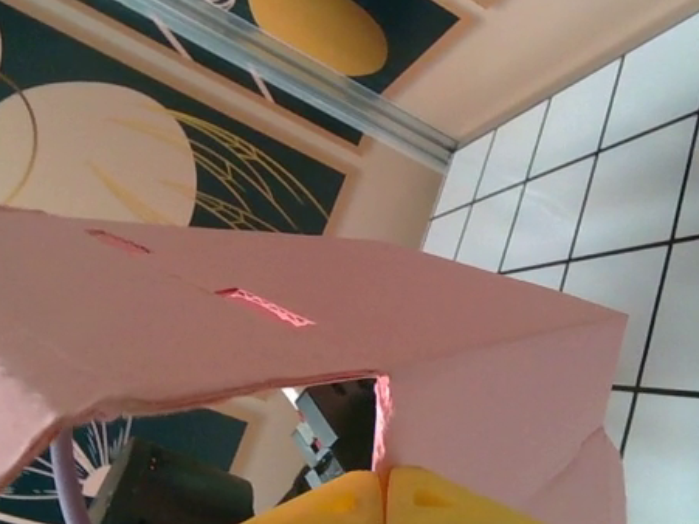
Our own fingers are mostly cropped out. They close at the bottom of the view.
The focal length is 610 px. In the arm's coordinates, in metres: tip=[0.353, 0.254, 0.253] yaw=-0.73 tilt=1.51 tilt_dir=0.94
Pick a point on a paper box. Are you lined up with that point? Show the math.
Paper box: pixel (24, 323)
Spot straight below the gripper: (383, 505)
Offset right in the image ≈ 0.012 m (as if seen from straight overhead; perspective puts the point's pixel left of the landing spot)
Offset up in the image ≈ -0.005 m (as if seen from straight overhead; perspective puts the point's pixel above the landing spot)
Image right, in the arm's axes = (cos(yaw), sin(yaw)) = (cos(-0.73), sin(-0.73)) = (0.745, -0.667)
Image up, in the arm's axes = (-sin(yaw), cos(yaw)) = (0.667, 0.745)
Move = offset right · image right + offset up · image up = 0.012 · (0.745, -0.667) + (-0.005) · (0.667, 0.745) = (0.006, -0.012) m
Goal = tip + move = (0.353, 0.254) + (0.006, -0.012) = (0.359, 0.242) m
Distance to move = √(0.006² + (-0.012)²) = 0.013 m
Lined up (within 0.02 m)? 0.013 < 0.02, so yes
